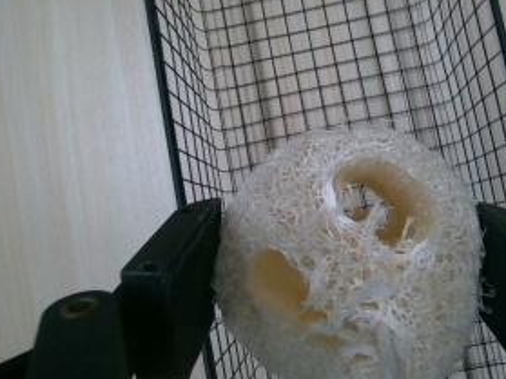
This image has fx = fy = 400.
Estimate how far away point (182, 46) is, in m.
0.252
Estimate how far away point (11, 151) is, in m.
0.253
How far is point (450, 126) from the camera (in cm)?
23.8
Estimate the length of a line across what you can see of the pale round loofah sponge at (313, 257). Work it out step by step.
True size ~ 5.6 cm
Edges: (222, 243), (478, 284)
Apparent size = sqrt((478 - 222)**2 + (284 - 243)**2) = 259 px
